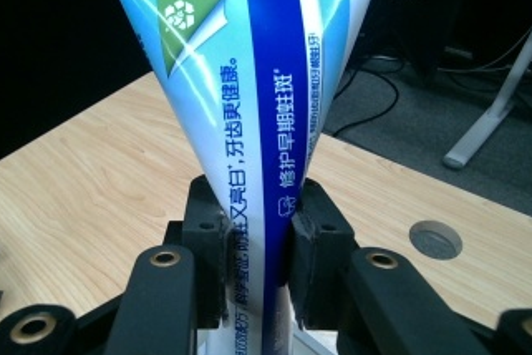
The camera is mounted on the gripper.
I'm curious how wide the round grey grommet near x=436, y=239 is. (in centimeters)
5.0 centimeters
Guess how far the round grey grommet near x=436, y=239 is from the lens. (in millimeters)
380 millimeters
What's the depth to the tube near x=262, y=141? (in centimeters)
7.8 centimeters
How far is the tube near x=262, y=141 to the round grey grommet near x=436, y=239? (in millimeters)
377 millimeters
